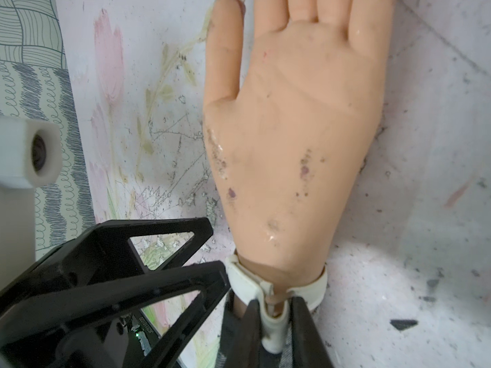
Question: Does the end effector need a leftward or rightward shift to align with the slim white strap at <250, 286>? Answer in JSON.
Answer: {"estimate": "left"}

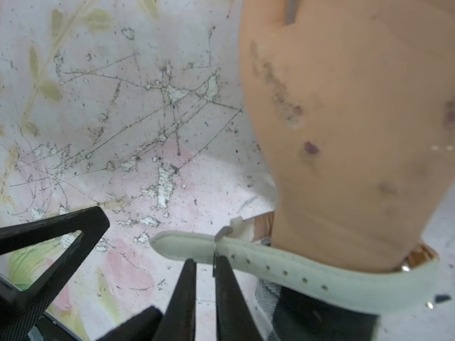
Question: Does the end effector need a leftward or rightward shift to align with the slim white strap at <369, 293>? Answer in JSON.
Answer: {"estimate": "right"}

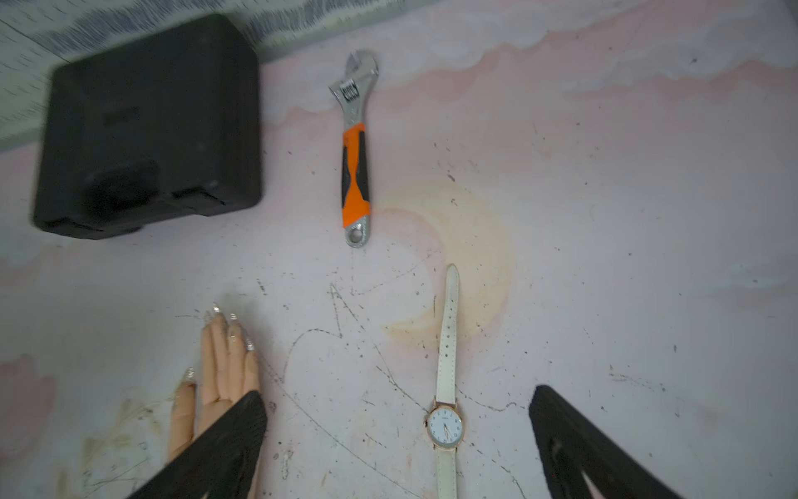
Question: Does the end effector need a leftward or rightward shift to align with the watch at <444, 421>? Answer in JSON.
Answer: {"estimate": "right"}

